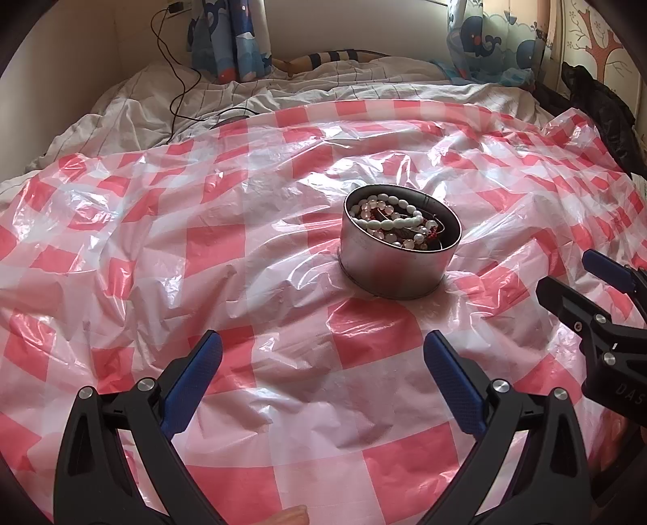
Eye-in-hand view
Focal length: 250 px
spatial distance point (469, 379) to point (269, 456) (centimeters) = 12.0
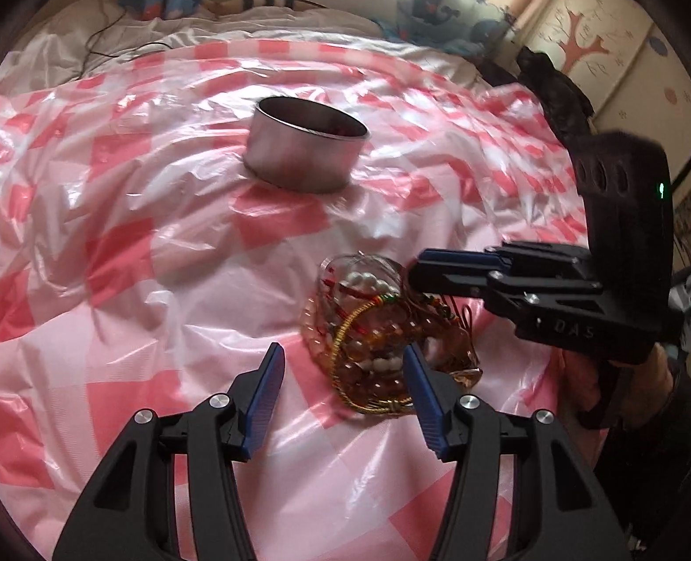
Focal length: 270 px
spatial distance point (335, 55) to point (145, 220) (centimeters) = 47.3
